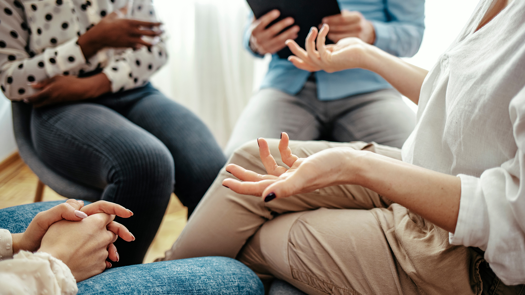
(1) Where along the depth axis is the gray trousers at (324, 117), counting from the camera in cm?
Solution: Maybe 89.6 cm.
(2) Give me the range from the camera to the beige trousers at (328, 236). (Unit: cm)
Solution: It's roughly 51.2 cm from the lens.
